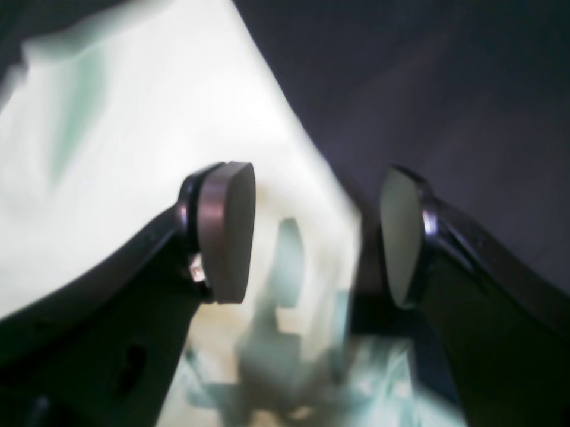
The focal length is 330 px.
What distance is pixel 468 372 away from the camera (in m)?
0.07

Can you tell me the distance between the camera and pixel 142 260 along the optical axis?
0.240ft

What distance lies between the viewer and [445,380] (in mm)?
161

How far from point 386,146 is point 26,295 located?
0.23 m

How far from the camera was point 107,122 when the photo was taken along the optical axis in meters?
0.21

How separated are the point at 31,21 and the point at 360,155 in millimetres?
242

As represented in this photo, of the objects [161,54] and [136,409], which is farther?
[161,54]

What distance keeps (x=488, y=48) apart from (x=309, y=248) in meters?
0.15

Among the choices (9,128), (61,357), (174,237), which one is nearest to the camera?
(61,357)

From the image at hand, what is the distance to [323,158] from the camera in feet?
0.61

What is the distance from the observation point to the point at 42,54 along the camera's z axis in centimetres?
22.4

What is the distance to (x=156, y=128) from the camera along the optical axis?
203 mm

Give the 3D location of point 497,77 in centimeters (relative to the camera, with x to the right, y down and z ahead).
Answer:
(12.1, -7.8, 17.5)

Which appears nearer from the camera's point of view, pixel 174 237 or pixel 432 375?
pixel 174 237

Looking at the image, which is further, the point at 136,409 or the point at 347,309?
the point at 347,309

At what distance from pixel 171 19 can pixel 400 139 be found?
0.528 feet

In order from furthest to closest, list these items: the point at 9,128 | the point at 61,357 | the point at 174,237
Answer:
the point at 9,128
the point at 174,237
the point at 61,357

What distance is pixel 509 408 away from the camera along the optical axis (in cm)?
5.7

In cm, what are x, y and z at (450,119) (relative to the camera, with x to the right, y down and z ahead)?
(9.4, -5.4, 17.8)

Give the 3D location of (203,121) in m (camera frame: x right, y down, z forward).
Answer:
(-0.047, -0.055, 0.199)

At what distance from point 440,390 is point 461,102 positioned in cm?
15.8

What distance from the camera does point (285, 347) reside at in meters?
0.18

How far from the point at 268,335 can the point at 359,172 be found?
0.10m
